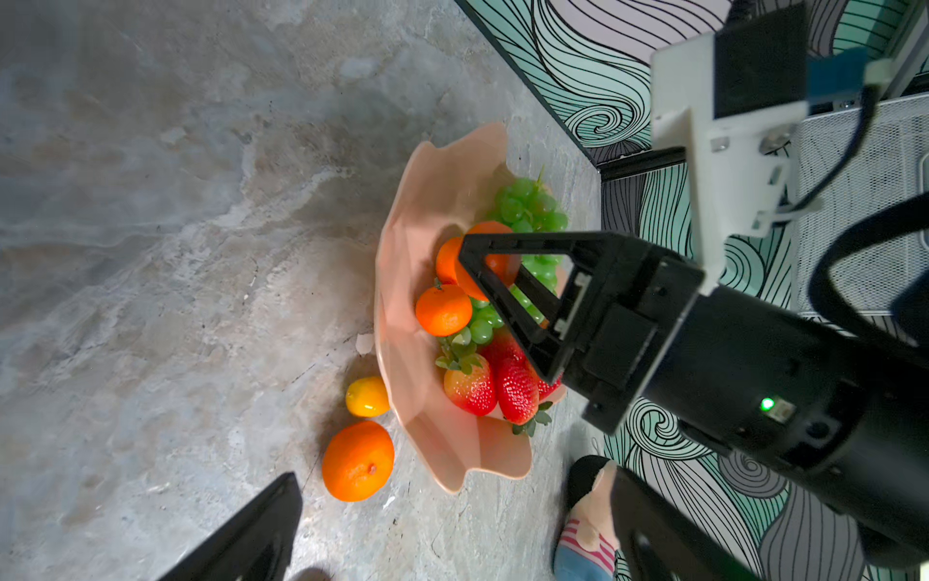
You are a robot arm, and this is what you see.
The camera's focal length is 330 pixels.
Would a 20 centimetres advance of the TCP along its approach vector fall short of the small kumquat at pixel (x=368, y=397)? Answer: no
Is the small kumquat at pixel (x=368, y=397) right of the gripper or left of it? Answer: left
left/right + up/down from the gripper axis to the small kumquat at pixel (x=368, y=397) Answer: 5.5 centimetres to the left; 6.0 centimetres down
